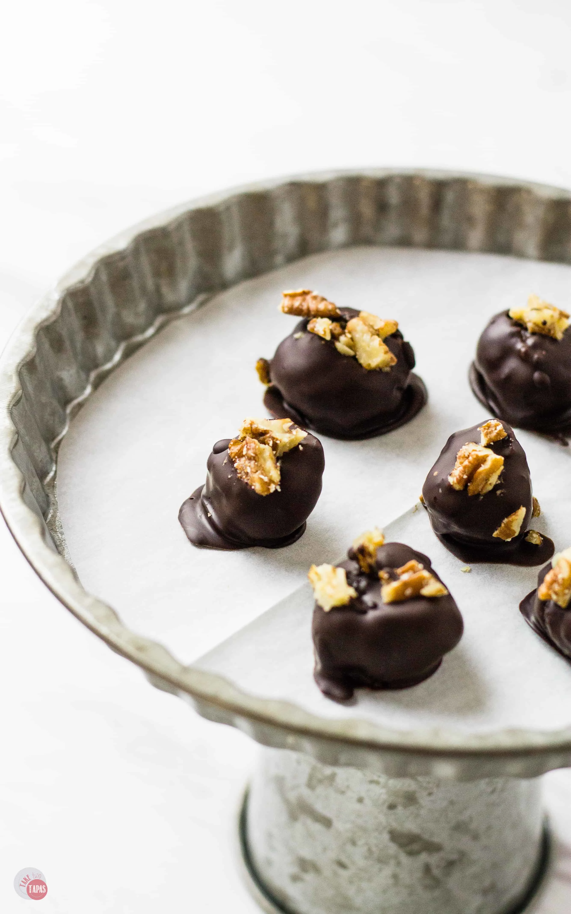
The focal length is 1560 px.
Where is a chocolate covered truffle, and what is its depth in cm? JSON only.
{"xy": [342, 371], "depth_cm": 36.5}
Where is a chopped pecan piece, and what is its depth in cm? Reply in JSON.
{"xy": [263, 451], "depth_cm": 33.6}
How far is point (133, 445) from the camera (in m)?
0.37
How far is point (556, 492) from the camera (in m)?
0.36
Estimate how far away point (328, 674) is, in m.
0.32
